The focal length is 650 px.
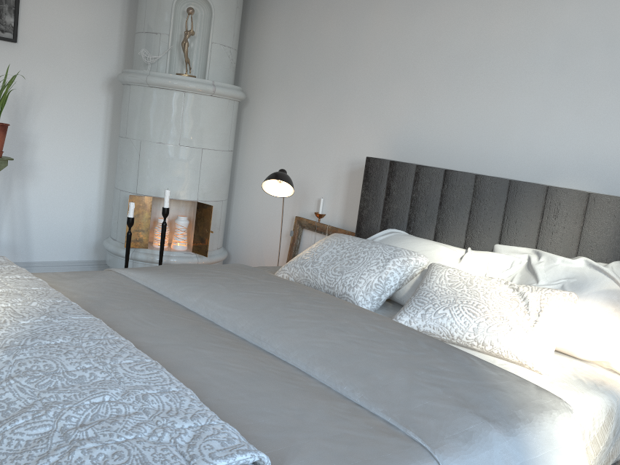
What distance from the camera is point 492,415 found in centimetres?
144

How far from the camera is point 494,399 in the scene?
1.52m

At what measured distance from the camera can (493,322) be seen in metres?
1.92

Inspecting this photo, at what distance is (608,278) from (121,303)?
1538 mm

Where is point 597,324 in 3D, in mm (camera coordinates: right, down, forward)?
(895, 286, 1977)

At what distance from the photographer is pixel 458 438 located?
4.36 feet

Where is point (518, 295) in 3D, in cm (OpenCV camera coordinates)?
(66, 20, 203)

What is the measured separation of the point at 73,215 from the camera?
167 inches

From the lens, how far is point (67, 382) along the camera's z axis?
121 cm

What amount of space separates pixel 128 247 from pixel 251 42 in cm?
159

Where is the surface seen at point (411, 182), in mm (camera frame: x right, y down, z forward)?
(473, -233, 2979)

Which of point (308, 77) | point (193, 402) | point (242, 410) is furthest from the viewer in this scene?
point (308, 77)

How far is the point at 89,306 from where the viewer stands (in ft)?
5.99

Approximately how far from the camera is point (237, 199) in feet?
14.3

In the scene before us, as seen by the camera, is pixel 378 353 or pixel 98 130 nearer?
pixel 378 353

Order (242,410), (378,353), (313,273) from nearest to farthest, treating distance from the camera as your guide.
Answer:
(242,410), (378,353), (313,273)

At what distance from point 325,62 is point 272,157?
71 centimetres

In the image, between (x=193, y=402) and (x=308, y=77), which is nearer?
(x=193, y=402)

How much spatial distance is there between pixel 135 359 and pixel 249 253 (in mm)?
2907

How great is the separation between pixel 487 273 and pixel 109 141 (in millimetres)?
2870

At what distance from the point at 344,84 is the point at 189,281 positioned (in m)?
1.86

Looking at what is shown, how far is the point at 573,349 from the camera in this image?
2001 millimetres

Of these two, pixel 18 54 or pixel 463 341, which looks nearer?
pixel 463 341
